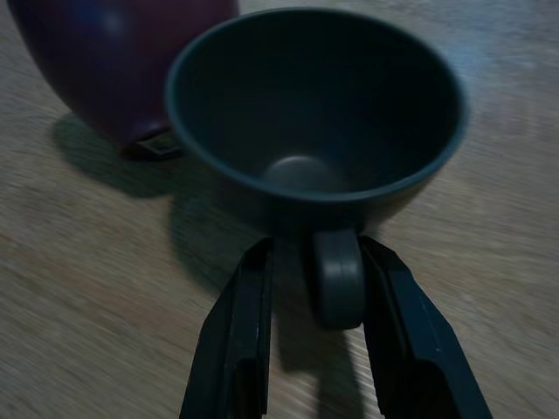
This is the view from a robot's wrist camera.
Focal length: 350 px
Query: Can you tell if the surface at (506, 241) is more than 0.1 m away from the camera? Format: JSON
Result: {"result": true}
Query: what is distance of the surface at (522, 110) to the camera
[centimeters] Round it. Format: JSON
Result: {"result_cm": 21}
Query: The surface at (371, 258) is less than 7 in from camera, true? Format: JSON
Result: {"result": true}
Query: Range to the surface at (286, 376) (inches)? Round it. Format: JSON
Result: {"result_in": 5}
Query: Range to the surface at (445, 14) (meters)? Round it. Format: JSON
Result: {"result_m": 0.26}
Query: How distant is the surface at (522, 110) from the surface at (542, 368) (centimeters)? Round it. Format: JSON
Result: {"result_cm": 15}
